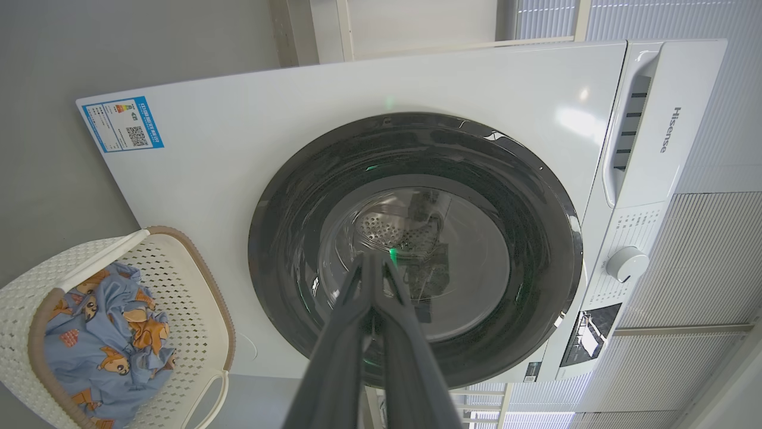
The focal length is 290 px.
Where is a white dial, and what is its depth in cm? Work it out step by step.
Pixel: (625, 264)
Endpoints: (614, 278), (640, 251)
Span in the image = sqrt((640 - 614)^2 + (278 - 251)^2) = 37 px
True span: about 5.0 cm
Distance = focal length * true span / span in the image = 290 * 5.0 / 37 = 39.2 cm
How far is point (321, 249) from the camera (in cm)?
42.3
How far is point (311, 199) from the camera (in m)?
0.363
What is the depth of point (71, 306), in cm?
33.1
